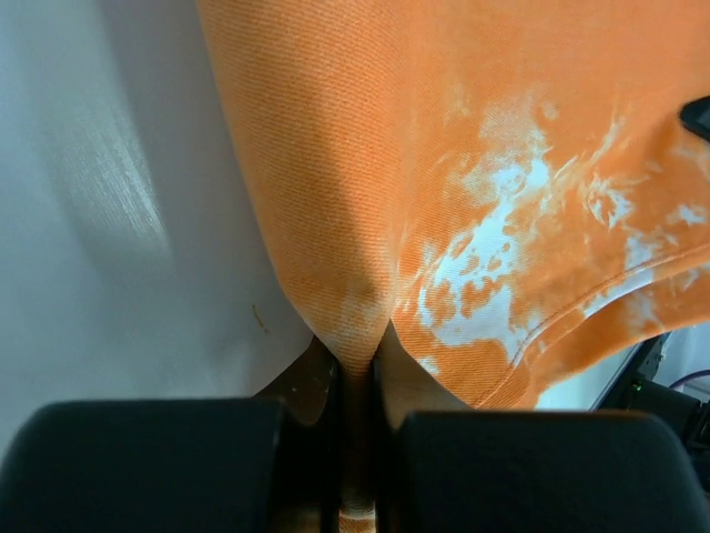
- Compared with the spot at pixel (x=160, y=41), is the spot at pixel (x=614, y=425) closer to the camera?
- yep
- Compared with the spot at pixel (x=433, y=17), is the spot at pixel (x=454, y=337) closer to the camera?
- nope
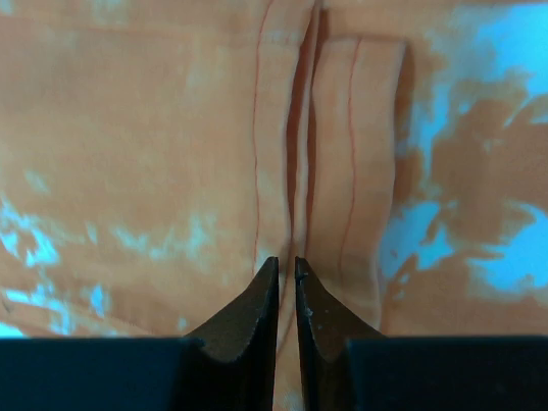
- Compared with the spot at pixel (x=69, y=273), is the spot at pixel (x=432, y=92) closer to the camera?
- yep
- Compared with the spot at pixel (x=271, y=118), is the spot at pixel (x=194, y=290) closer to the camera?
- nope
